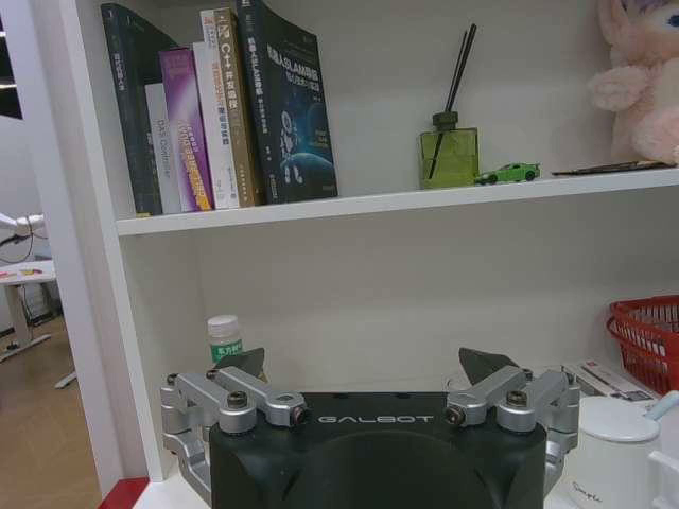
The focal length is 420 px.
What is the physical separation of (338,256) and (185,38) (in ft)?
1.356

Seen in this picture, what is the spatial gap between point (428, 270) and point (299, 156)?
0.304 metres

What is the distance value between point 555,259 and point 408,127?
341 mm

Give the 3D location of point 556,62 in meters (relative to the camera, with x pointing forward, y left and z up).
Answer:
(0.671, -0.347, 0.322)

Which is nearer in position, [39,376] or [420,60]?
[420,60]

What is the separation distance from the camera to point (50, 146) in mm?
706

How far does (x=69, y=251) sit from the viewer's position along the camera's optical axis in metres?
0.737

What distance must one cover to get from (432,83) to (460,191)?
1.011ft

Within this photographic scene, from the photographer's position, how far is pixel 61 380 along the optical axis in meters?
2.836

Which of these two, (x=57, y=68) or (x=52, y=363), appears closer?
(x=57, y=68)

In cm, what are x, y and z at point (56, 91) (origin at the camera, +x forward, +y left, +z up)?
(69.2, 47.4, 28.3)

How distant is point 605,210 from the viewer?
27.97 inches

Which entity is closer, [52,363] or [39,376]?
[39,376]

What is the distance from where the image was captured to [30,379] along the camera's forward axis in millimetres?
2907

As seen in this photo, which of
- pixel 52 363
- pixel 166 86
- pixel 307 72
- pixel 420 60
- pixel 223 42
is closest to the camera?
pixel 223 42

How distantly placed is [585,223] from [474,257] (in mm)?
196

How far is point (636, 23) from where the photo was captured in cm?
59.6

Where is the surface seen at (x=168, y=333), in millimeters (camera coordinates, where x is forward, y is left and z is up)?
(593, 246, -103)

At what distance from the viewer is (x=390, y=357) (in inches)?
29.93

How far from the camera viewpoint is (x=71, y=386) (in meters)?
2.365

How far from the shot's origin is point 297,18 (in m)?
0.658

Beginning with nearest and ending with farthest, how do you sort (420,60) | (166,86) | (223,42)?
(223,42) < (166,86) < (420,60)

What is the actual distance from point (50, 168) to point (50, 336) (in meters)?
3.946
